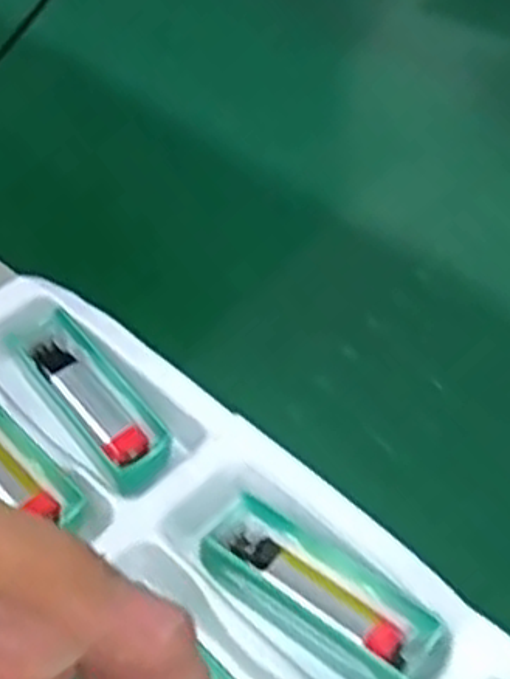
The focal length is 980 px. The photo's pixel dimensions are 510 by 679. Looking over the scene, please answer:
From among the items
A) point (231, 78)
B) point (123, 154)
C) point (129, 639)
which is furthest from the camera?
point (231, 78)

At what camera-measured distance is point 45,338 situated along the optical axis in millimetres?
402

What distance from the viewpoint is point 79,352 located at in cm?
40.2

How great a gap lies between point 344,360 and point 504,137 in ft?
1.185

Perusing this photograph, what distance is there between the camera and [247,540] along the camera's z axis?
1.179ft

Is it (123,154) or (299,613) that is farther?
(123,154)

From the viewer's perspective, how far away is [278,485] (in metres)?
0.367

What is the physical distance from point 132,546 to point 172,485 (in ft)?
0.088

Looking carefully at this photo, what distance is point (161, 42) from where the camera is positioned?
0.754 m

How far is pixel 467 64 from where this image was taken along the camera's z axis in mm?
714

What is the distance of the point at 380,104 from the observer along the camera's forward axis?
0.747m

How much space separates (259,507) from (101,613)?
0.774ft

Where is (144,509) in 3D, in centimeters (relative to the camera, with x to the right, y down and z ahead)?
(-4.0, 6.0, 36.0)

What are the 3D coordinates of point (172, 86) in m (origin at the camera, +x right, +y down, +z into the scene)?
(-0.065, -0.201, 0.760)

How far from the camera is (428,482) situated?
407 mm

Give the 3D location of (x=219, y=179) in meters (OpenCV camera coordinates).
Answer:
(-0.024, -0.108, 0.653)

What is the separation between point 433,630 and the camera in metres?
0.343

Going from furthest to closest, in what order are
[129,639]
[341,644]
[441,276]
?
[441,276], [341,644], [129,639]

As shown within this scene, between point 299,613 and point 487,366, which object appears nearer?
point 299,613

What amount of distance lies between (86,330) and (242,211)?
28.4cm

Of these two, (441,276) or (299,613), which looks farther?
(441,276)

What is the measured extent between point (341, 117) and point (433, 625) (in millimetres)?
493

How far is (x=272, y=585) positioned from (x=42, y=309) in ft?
0.475
